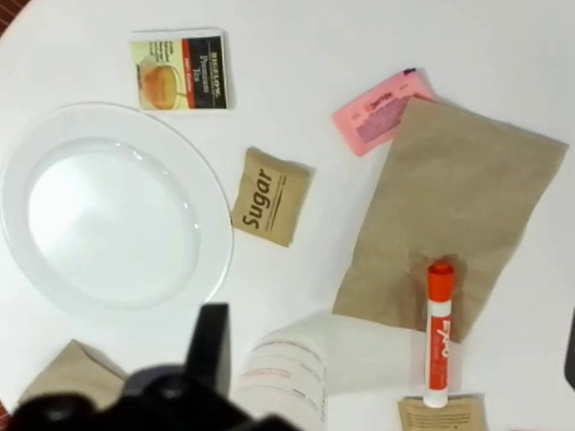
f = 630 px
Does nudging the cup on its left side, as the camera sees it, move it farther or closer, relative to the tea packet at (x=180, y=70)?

Farther.

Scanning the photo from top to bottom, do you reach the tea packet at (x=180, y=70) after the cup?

No.

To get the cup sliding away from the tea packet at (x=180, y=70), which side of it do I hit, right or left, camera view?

Left.

